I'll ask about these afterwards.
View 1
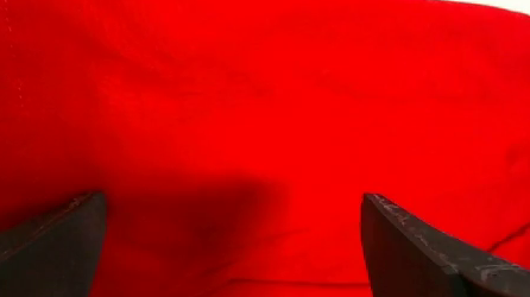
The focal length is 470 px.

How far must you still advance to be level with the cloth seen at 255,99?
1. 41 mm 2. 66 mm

1. 41 mm

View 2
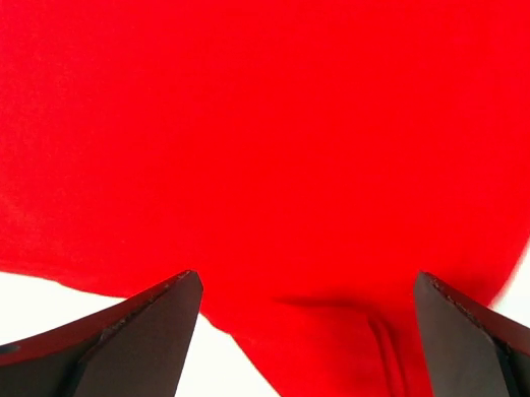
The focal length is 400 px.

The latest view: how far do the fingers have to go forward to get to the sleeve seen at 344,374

13 mm

